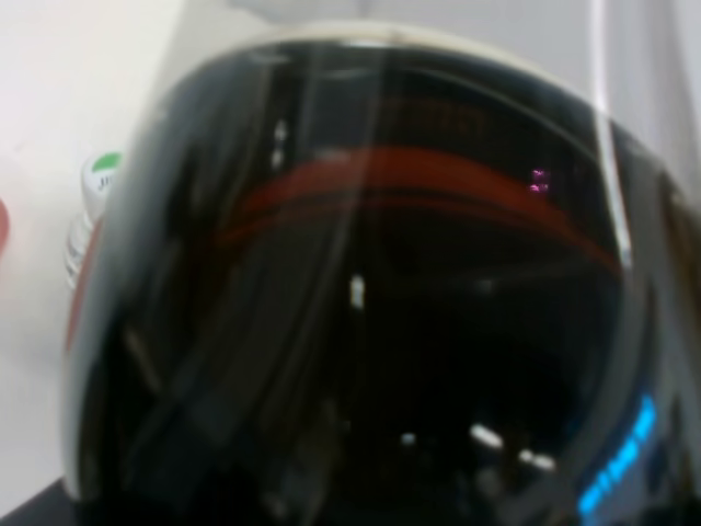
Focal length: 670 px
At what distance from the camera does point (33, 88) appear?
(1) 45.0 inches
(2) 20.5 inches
2
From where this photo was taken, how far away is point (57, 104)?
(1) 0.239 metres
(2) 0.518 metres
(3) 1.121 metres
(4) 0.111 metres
2
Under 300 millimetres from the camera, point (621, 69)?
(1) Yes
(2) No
2
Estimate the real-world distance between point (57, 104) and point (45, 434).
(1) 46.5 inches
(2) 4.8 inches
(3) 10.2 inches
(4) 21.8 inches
3
